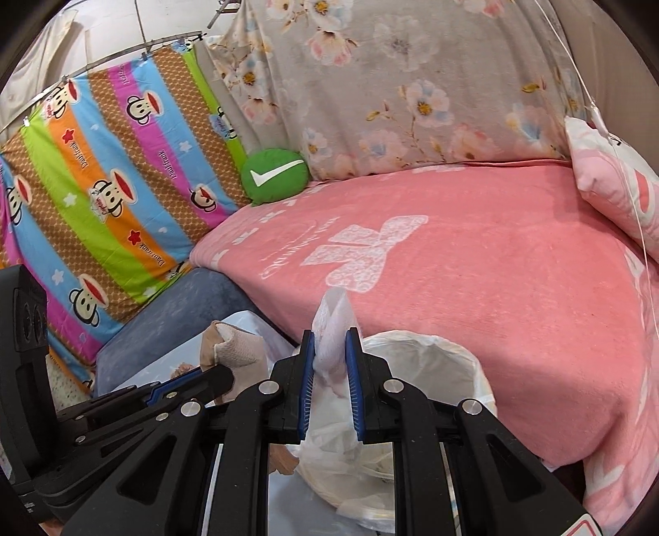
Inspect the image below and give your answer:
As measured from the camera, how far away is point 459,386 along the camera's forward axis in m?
0.30

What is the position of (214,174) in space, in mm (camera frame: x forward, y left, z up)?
(1103, 582, 514)

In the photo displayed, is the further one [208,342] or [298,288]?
[298,288]

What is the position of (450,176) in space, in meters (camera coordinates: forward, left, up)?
(0.690, -0.372, 0.315)

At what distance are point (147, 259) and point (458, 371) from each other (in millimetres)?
1183

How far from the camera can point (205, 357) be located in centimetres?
15.1

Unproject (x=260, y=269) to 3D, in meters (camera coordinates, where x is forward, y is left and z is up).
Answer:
(0.643, 0.183, 0.020)

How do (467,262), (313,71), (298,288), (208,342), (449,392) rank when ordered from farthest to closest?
(313,71) → (298,288) → (467,262) → (449,392) → (208,342)

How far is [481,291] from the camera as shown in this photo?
12.79 inches

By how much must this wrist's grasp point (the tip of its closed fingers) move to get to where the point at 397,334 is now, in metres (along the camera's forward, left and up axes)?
(0.211, -0.091, -0.042)

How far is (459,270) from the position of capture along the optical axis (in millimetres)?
377

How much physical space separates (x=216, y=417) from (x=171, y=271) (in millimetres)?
1209

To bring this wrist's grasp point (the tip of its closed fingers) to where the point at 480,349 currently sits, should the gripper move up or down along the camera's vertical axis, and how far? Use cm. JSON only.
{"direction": "down", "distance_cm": 5.1}

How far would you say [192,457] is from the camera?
0.05 metres

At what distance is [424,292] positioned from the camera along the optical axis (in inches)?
14.69

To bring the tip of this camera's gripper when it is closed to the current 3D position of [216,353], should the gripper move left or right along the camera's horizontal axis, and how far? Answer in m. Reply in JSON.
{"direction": "left", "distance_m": 0.075}

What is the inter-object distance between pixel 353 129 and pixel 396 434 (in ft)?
3.44

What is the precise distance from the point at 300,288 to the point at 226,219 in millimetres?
902

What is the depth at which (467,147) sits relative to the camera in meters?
0.68

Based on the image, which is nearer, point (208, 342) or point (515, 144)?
point (208, 342)

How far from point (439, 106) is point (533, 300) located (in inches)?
26.90

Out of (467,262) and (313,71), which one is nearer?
(467,262)

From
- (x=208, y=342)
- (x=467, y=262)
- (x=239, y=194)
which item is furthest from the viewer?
(x=239, y=194)

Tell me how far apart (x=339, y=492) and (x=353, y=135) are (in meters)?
1.08

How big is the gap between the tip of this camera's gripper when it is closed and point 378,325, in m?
0.26

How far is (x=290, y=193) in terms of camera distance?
1.22 metres

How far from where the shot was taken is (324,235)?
0.68 metres
